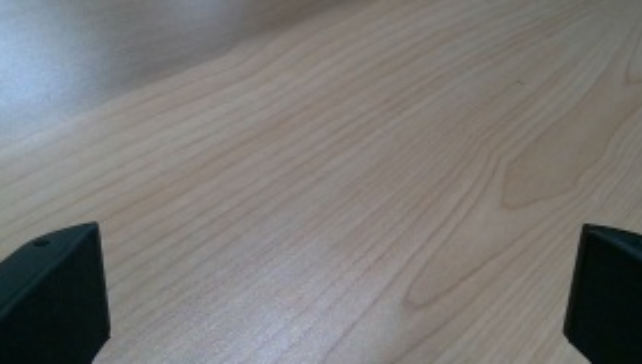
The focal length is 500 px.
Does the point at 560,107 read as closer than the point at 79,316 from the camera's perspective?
No

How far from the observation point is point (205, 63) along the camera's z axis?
24.2 cm

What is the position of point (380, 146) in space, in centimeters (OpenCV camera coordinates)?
(2.5, -1.5, 21.8)

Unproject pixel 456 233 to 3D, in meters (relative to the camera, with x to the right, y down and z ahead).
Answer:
(0.050, 0.020, 0.189)

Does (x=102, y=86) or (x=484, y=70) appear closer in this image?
(x=102, y=86)

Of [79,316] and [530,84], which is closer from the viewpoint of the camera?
[79,316]

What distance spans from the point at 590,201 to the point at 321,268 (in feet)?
0.407

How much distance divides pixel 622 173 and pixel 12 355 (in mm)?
247

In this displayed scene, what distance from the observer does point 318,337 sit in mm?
148

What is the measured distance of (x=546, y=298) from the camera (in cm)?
17.4

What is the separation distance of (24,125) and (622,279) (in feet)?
0.660

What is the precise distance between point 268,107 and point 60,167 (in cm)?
9.0

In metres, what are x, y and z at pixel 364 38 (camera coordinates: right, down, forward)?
(0.024, -0.080, 0.285)

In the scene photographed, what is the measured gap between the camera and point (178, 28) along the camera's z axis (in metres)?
0.260

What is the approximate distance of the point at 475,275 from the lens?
17.6 centimetres

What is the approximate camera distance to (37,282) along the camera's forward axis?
0.066 meters

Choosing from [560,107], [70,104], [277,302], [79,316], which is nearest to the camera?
[79,316]

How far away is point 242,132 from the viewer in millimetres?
210

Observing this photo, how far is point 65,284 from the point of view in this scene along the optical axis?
7.4 centimetres

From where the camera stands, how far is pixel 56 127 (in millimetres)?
192

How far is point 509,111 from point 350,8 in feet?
0.381

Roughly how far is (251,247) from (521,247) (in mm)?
100

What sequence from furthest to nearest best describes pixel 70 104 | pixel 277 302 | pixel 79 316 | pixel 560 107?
pixel 560 107, pixel 70 104, pixel 277 302, pixel 79 316
